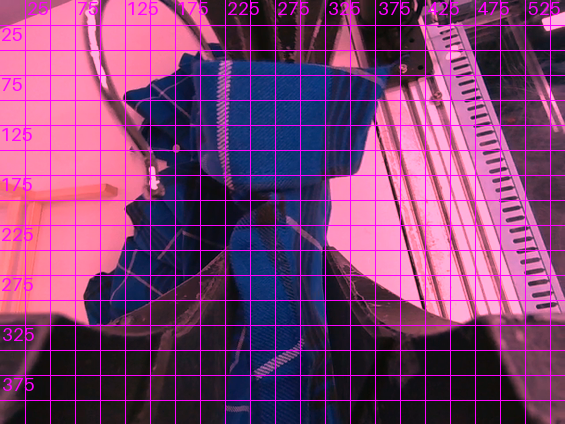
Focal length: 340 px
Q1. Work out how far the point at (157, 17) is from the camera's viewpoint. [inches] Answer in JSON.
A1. {"result_in": 21.8}

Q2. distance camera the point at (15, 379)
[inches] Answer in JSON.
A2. {"result_in": 1.2}

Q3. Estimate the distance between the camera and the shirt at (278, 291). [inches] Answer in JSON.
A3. {"result_in": 4.4}

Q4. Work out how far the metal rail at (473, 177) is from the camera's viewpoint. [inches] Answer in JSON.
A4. {"result_in": 14.8}

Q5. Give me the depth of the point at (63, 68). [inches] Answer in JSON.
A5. {"result_in": 22.8}

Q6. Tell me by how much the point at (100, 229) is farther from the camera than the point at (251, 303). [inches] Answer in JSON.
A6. {"result_in": 14.8}

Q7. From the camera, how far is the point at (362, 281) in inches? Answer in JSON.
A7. {"result_in": 4.0}

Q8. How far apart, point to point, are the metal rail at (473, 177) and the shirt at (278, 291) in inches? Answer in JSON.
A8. {"result_in": 13.6}

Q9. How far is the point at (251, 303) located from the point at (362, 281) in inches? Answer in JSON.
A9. {"result_in": 1.4}

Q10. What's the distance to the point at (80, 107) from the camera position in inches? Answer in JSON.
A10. {"result_in": 21.6}

